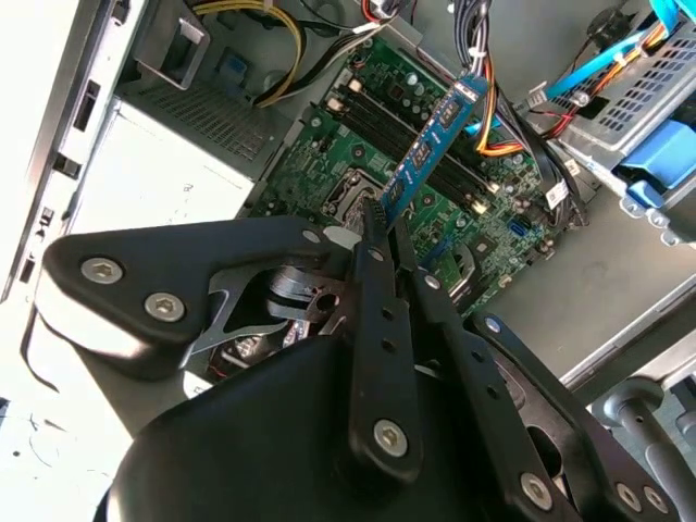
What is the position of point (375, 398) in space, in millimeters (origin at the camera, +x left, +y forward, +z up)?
(-5, 71, -23)

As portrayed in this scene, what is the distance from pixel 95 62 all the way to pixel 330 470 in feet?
0.704

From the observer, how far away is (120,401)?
6.7 centimetres

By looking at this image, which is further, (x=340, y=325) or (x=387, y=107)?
(x=387, y=107)

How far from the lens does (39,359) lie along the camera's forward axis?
0.255ft

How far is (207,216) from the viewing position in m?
0.246

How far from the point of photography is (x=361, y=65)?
13.01 inches

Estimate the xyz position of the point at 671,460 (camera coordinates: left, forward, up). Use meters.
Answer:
(-0.337, 0.442, -0.211)

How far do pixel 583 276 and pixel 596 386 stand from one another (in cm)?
10.5

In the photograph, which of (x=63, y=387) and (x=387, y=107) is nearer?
(x=63, y=387)

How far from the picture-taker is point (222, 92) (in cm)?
31.8

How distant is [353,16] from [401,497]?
0.340 m

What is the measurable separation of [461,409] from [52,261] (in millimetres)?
78

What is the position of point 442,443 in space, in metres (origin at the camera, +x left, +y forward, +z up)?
(-0.017, 0.079, -0.034)

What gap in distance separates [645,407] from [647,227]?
0.290m

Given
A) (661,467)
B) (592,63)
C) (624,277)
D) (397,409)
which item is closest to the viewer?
(397,409)

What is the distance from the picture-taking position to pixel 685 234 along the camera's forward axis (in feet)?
0.786

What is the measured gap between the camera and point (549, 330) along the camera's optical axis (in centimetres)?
35.1

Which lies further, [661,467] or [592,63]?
[661,467]

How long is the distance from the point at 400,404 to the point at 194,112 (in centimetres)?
23.8

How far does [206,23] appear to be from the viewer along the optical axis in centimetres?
33.3

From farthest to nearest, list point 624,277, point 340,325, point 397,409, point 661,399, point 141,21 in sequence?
1. point 661,399
2. point 624,277
3. point 141,21
4. point 340,325
5. point 397,409

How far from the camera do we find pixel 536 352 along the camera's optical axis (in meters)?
0.349
